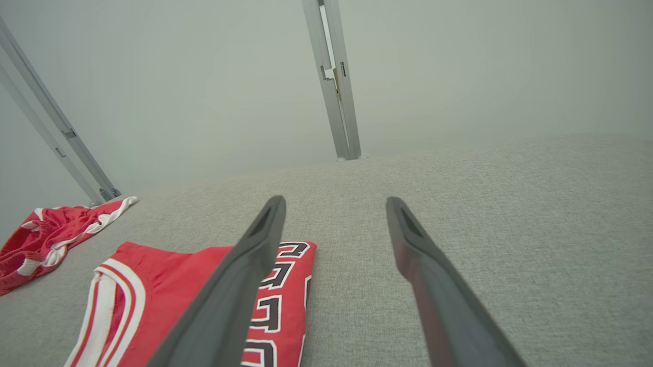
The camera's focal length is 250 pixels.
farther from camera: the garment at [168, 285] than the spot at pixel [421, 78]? No
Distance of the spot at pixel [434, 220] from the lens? 26.4 centimetres
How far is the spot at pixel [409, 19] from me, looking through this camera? 56.7 centimetres
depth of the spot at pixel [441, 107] 65.3 centimetres
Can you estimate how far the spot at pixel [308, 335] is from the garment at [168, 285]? 14.1 centimetres
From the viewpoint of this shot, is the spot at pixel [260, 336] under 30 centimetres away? Yes
